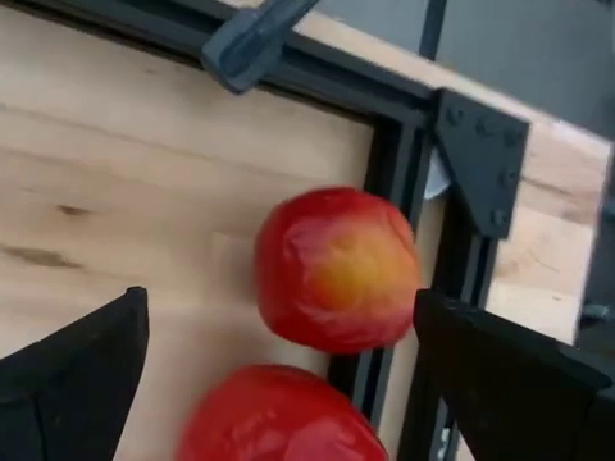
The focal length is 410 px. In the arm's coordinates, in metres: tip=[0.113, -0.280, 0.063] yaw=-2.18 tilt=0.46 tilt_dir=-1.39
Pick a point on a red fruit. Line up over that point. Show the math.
Red fruit: pixel (336, 256)
Spot straight below the gripper: (219, 269)
Offset right in the image ≈ 0.027 m
Offset up in the image ≈ 0.009 m
Image right, in the arm's axes = (cos(yaw), sin(yaw)) = (cos(-2.18), sin(-2.18)) = (-0.572, -0.820)
Image up, in the arm's axes = (-sin(yaw), cos(yaw)) = (0.820, -0.572)
Move = offset right × image right + offset up × image up = 0.027 × (-0.572, -0.820) + 0.009 × (0.820, -0.572) = (-0.008, -0.027) m
New position = tip + move = (0.113, -0.280) + (-0.008, -0.027) = (0.105, -0.307) m
Length of the move = √((-0.008)² + (-0.027)²) = 0.028 m
Lined up already (within 0.02 m)? 0.028 ≥ 0.02, so no
